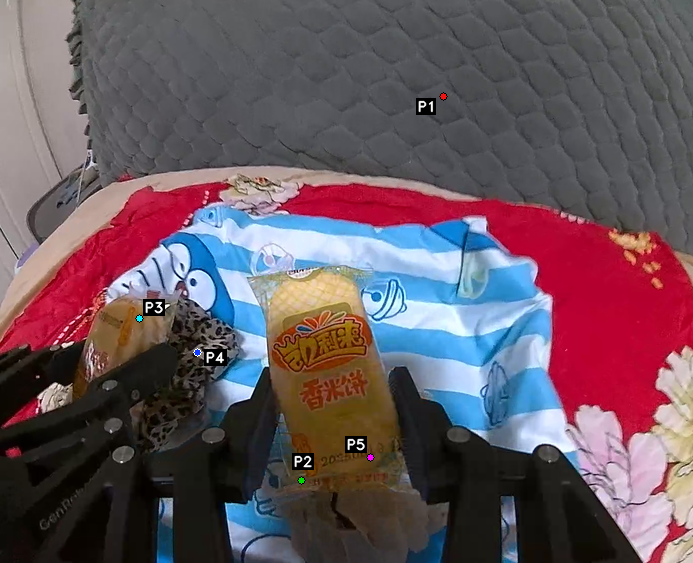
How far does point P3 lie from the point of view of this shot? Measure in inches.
~4.9 inches
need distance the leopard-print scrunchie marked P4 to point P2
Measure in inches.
~4.7 inches
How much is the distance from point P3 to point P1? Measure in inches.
~15.8 inches
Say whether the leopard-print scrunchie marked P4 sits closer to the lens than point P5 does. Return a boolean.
false
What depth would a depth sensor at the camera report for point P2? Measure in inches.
~3.5 inches
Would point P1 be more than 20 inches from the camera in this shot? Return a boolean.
false
